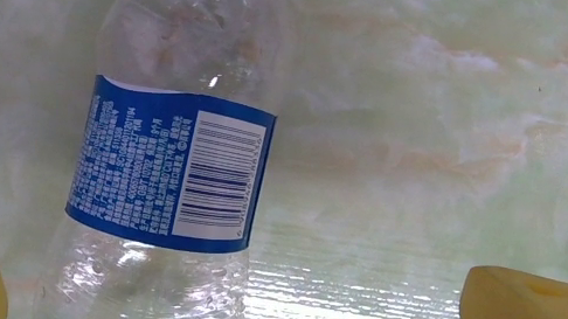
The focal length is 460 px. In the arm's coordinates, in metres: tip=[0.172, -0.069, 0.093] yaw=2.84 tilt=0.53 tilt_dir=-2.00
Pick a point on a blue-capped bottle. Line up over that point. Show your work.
Blue-capped bottle: at (170, 177)
Going straight down, the gripper lands at: (224, 229)
Error right in the picture ≈ -0.014 m
Error up in the picture ≈ 0.015 m
Picture right, in the arm's axes = (cos(yaw), sin(yaw)) = (cos(2.84), sin(2.84)) = (-0.955, 0.297)
Picture up, in the arm's axes = (-sin(yaw), cos(yaw)) = (-0.297, -0.955)
Move = error right · picture right + error up · picture up = -0.014 · (-0.955, 0.297) + 0.015 · (-0.297, -0.955) = (0.009, -0.018) m
Target = tip + move = (0.172, -0.069) + (0.009, -0.018) = (0.181, -0.087) m
Length of the move = √(0.009² + (-0.018)²) = 0.02012 m
Lined up already (within 0.02 m)? 0.02012 ≥ 0.02, so no
